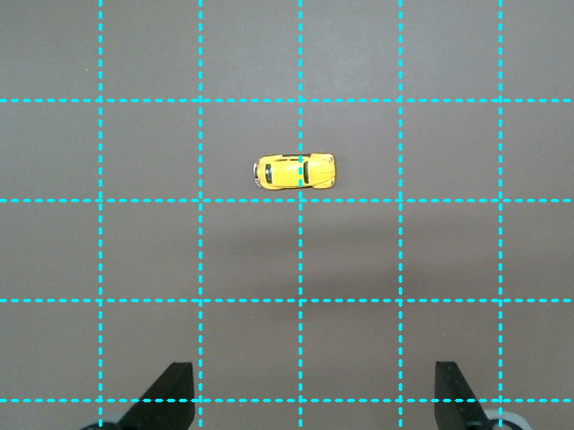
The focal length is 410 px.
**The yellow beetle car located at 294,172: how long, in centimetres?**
10.9cm

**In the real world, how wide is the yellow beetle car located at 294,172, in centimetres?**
4.3cm

